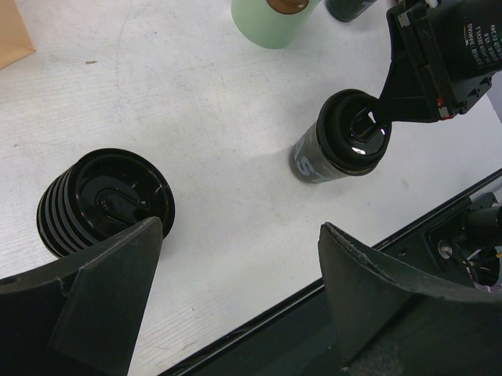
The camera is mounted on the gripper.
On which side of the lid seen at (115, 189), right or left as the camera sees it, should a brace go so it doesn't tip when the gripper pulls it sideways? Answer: Right.
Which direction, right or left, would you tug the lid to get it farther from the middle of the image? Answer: Left.
